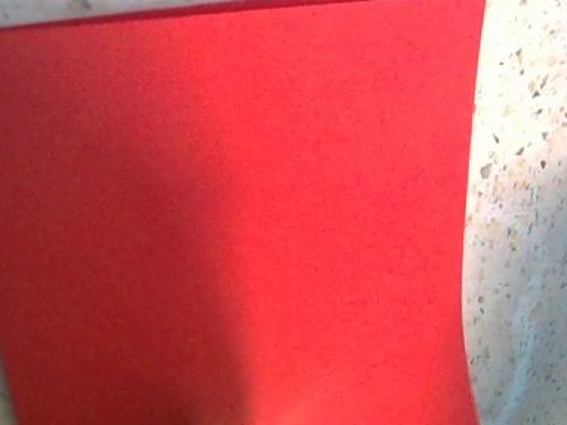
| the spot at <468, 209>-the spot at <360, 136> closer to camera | The spot at <360, 136>. |
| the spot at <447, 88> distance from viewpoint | 11cm. |
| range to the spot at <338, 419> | 11cm. |
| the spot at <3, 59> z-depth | 6cm. |
